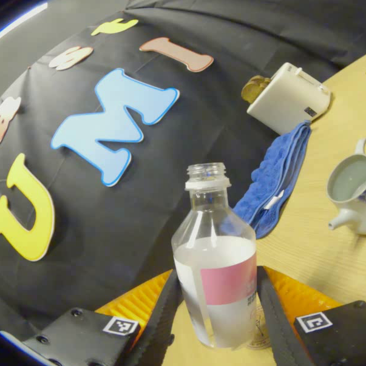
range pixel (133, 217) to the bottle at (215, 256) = 17.5 in.
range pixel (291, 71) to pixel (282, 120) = 7.0 in.
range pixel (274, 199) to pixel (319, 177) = 4.3 in.
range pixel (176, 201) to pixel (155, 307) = 17.6 in.
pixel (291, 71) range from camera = 14.4 in.
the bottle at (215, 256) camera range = 4.1 in.
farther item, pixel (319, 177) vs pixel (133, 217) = Pixel (133, 217).
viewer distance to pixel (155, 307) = 3.3 in.
